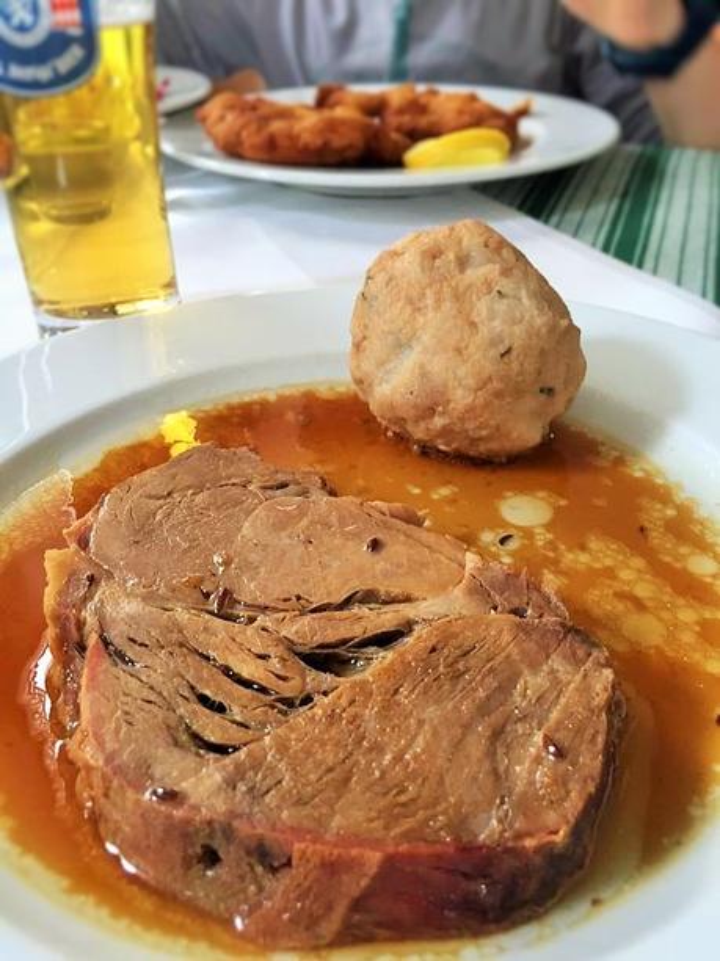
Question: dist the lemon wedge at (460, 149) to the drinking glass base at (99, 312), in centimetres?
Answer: 24.3 centimetres

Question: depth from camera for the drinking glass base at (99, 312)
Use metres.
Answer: 0.757 metres

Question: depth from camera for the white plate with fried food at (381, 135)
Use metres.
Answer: 0.899 metres

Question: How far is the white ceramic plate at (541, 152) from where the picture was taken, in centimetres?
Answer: 90.3 centimetres

